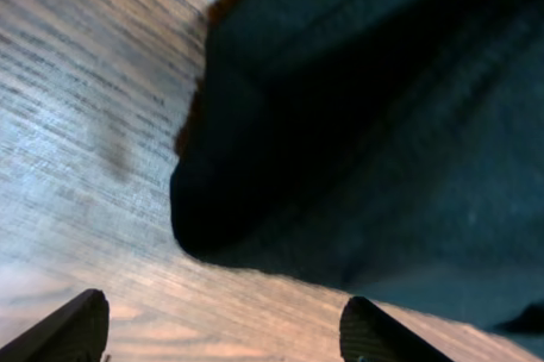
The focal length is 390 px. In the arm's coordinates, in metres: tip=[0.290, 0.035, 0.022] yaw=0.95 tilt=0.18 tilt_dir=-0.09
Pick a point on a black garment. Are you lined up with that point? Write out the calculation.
Black garment: pixel (338, 125)
Where the gripper would land: (218, 254)
Error right in the picture ≈ 0.030 m
Error up in the picture ≈ 0.037 m
Picture right, in the arm's axes = (cos(yaw), sin(yaw)) = (cos(0.95), sin(0.95)) = (0.582, 0.813)
Picture up, in the arm's axes = (-sin(yaw), cos(yaw)) = (-0.813, 0.582)
Move = error right × picture right + error up × picture up = 0.030 × (0.582, 0.813) + 0.037 × (-0.813, 0.582) = (-0.013, 0.046) m
Goal = tip + move = (0.290, 0.035) + (-0.013, 0.046) = (0.277, 0.081) m
Length of the move = √((-0.013)² + 0.046²) = 0.048 m
Lined up (within 0.02 m)? 0.048 ≥ 0.02, so no
